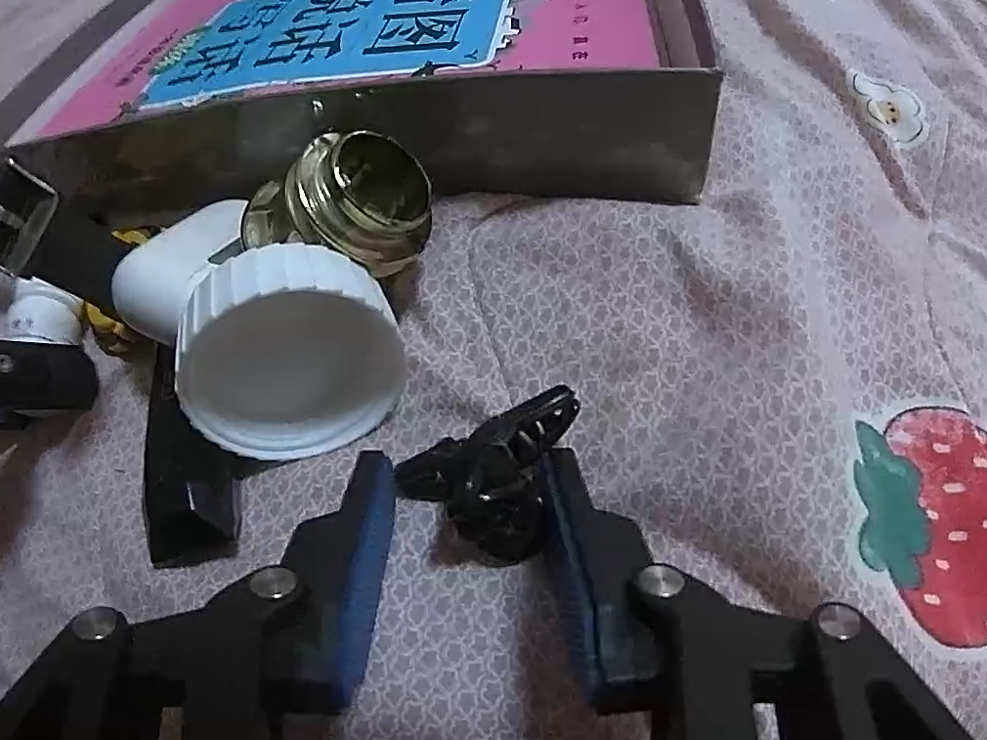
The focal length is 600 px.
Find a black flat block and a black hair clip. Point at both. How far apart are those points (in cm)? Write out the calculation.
Black flat block: at (188, 491), depth ≈ 11.5 cm
Black hair clip: at (491, 491), depth ≈ 11.0 cm
Difference in the image plane ≈ 6.5 cm
Depth difference = 11.5 − 11.0 = 0.5 cm
Straight-line distance = √(difference in the image plane² + depth difference²) = √(6.5² + 0.5²) = 6.5 cm
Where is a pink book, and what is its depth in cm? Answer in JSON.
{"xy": [378, 31], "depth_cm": 23.0}
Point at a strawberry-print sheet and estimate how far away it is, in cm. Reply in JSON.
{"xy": [818, 315], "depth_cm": 11.8}
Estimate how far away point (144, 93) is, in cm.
24.1
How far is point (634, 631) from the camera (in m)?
0.069
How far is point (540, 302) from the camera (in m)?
0.144
